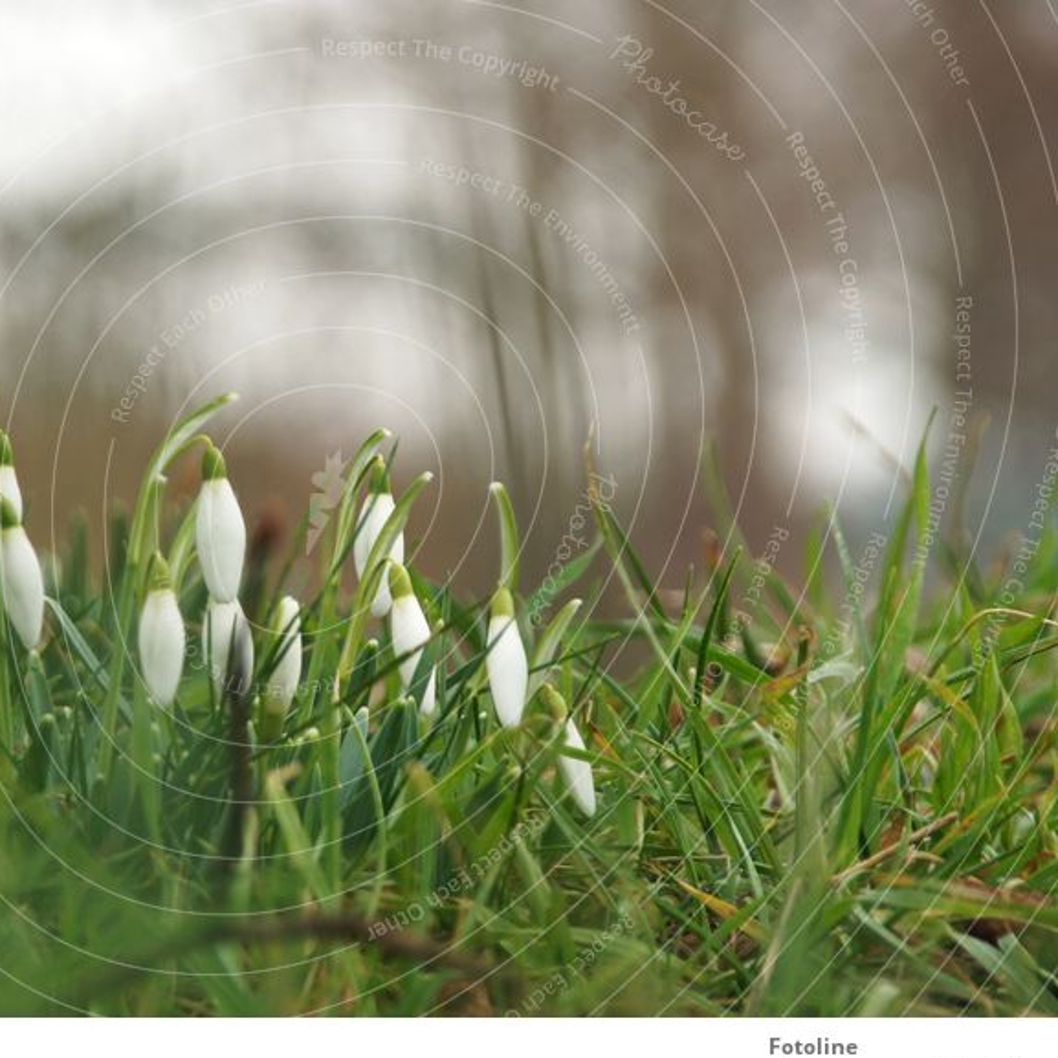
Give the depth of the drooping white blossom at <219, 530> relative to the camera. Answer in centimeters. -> About 30.1 centimeters.
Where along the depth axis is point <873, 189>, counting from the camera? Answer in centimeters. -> It's about 41.5 centimeters away.
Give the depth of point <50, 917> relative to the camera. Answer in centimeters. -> The depth is 28.5 centimeters.
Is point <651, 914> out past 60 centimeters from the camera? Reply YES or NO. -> NO.
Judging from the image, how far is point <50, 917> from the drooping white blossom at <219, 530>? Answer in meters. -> roughly 0.065 meters
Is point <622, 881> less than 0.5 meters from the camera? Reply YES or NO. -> YES.
